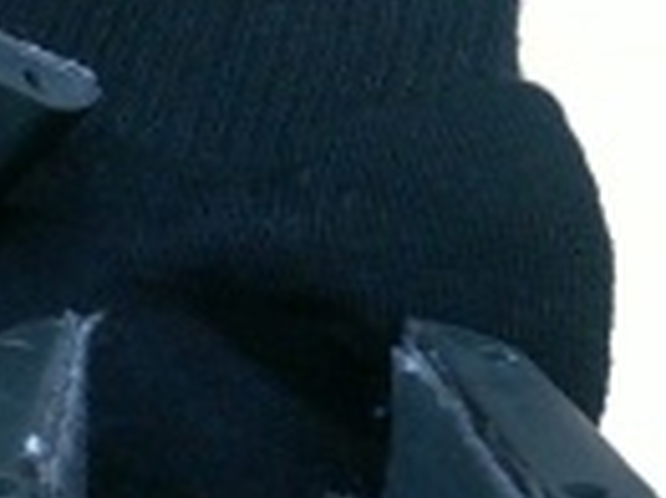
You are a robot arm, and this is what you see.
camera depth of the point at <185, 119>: 5 inches
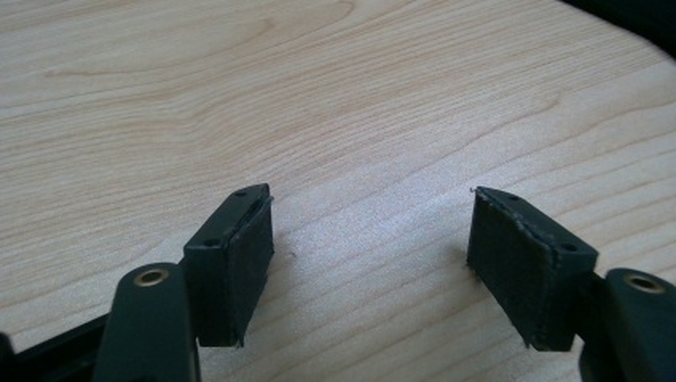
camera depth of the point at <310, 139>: 5 inches
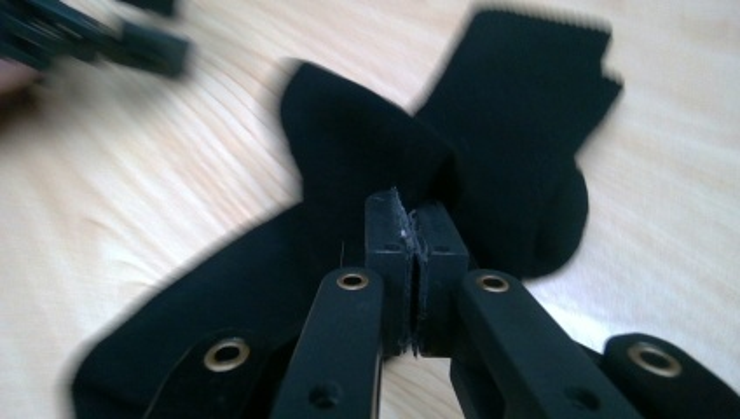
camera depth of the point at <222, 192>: 7 inches
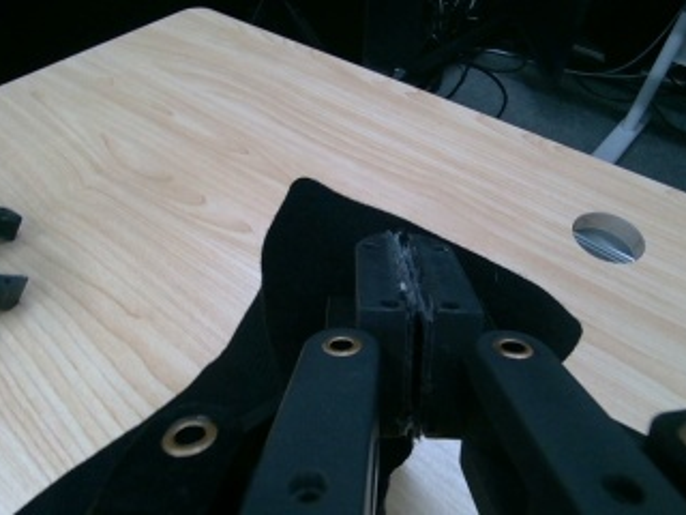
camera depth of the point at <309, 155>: 15 inches
